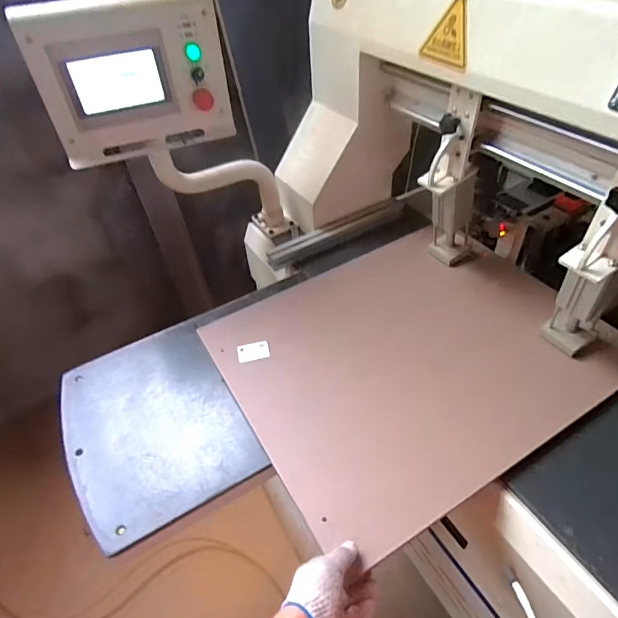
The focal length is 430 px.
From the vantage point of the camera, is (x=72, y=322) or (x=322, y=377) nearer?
(x=322, y=377)

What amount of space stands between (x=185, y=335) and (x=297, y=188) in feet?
1.536

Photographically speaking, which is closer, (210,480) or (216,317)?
(210,480)

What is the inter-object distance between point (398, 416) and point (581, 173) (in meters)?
0.491

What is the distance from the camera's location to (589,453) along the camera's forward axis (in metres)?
0.698

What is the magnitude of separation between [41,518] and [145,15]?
154.1cm

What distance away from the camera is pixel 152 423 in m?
0.780

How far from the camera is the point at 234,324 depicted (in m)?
0.901

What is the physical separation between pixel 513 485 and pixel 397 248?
542 millimetres

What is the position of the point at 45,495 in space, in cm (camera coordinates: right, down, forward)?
(-91.6, 64.9, 145.6)

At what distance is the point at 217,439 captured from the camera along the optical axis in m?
0.740

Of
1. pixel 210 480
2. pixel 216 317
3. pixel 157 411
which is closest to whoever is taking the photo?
pixel 210 480

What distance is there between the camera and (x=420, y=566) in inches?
42.89

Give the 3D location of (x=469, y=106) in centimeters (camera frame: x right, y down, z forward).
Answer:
(27.7, -34.9, 76.0)

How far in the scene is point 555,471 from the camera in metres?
0.689

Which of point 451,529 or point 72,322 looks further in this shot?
point 72,322

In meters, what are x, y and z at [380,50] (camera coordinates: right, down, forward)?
(0.138, -0.501, 0.849)

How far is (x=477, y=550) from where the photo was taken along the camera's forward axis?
32.17 inches

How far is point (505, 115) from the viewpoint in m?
0.763

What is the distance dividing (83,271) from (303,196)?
0.919 m

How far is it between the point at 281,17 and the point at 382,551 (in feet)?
4.373

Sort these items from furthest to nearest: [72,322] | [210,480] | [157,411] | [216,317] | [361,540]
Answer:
[72,322]
[216,317]
[157,411]
[210,480]
[361,540]

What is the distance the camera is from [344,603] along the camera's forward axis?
574mm
